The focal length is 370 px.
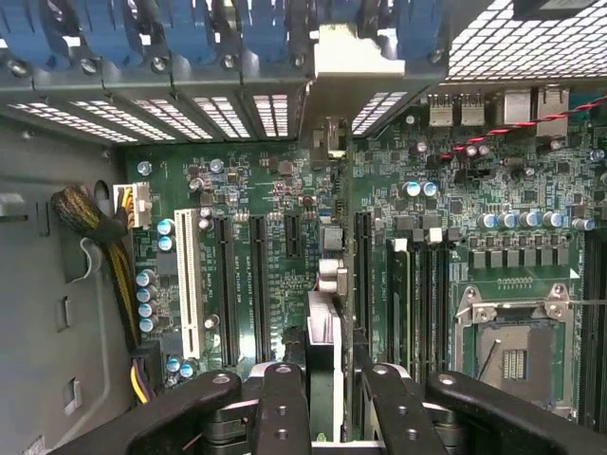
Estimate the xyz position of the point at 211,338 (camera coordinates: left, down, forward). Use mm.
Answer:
(54, 64, 224)

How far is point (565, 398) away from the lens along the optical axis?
0.235 meters

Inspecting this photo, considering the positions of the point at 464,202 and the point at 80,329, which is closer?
the point at 80,329

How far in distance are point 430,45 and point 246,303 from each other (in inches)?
6.67

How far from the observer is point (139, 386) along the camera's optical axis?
195 mm

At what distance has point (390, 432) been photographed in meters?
0.076

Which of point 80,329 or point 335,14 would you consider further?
point 80,329

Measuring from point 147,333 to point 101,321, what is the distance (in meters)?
0.033

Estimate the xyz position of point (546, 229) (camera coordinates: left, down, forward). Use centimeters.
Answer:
(-15.0, -0.1, 22.7)

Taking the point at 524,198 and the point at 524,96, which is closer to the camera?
the point at 524,96

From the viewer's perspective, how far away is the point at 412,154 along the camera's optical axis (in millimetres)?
219

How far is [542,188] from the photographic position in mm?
225

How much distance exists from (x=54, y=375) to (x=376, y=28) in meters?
0.181

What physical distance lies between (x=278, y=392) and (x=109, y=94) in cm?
10.2

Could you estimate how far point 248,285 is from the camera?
0.734ft

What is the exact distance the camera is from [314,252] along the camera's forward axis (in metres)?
0.223

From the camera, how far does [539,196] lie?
0.226m

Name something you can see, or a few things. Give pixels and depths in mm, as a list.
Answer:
- CPU socket [512,350]: 232 mm
- gpu [324,333]: 126 mm
- green motherboard [256,190]: 220 mm
